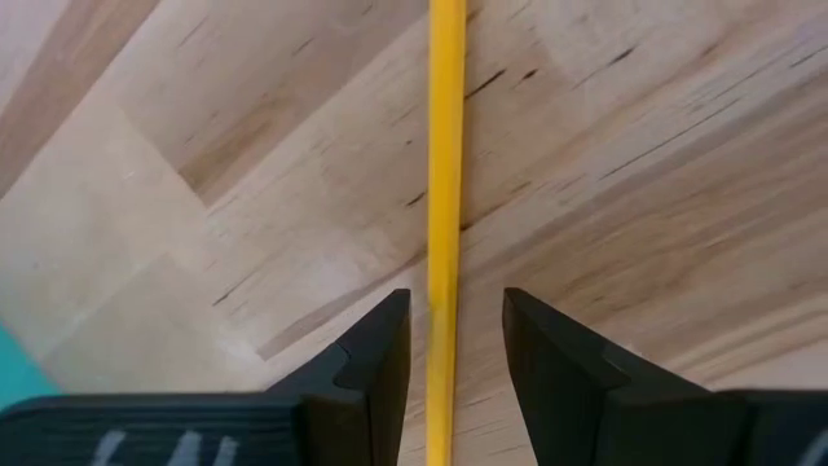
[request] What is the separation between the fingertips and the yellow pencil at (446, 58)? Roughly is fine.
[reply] Something like 6 centimetres.
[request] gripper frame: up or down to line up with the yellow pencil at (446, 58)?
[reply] The gripper should go up.
